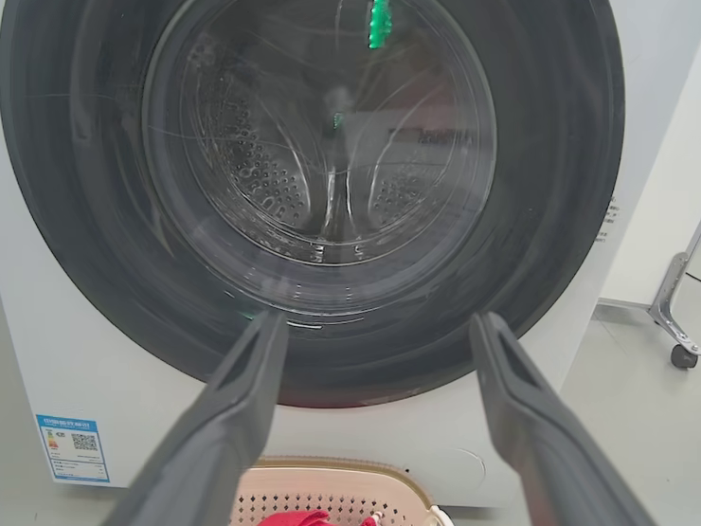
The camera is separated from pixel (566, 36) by 300 mm.
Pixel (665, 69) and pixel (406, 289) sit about 273 mm from each other.
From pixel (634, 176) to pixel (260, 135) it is 320 mm.
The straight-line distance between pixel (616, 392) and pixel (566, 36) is 770 mm.
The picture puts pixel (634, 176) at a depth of 369 mm.
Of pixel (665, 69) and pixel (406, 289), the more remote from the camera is pixel (406, 289).
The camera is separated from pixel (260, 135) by 415 mm.
